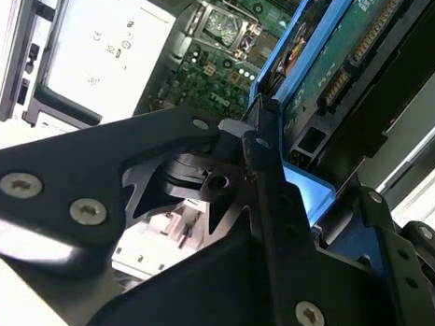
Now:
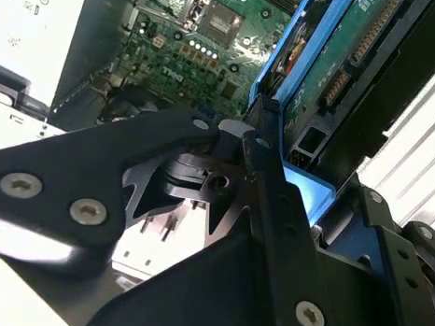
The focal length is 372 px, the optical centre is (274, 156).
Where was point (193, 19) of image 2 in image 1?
[243, 48]
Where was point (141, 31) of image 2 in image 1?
[193, 60]
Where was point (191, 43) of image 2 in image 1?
[241, 71]
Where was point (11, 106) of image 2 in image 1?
hidden
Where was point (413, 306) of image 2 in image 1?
on the gripper
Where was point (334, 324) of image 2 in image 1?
on the gripper
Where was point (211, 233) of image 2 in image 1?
on the gripper
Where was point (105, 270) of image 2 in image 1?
on the gripper
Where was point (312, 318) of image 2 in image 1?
on the gripper
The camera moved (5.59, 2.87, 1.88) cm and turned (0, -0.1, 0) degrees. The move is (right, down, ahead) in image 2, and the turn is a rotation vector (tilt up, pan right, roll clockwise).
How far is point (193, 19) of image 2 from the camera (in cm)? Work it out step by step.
Same point in image 1: (243, 48)
Lens distortion: small
With the camera's turn undone = (243, 48) rotated by (0, 0.1, 0) degrees = (244, 48)
Parallax in x = 244 - 193 = 51 px
Pixels from centre = 244 - 274 = -30 px
Depth = (focal length * move right - pixels from centre * move ahead) / parallax = (372 * 5.59 - (-30) * 1.88) / 51 = (2079.48 - (-56.4)) / 51 = 2135.88 / 51 = 41.9 cm
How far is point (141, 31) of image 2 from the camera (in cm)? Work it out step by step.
Same point in image 1: (193, 60)
Lens distortion: small
With the camera's turn undone = (193, 60) rotated by (0, 0.1, 0) degrees = (194, 60)
Parallax in x = 194 - 141 = 53 px
Pixels from centre = 194 - 274 = -80 px
Depth = (focal length * move right - pixels from centre * move ahead) / parallax = (372 * 5.59 - (-80) * 1.88) / 53 = (2079.48 - (-150.4)) / 53 = 2229.88 / 53 = 42.1 cm
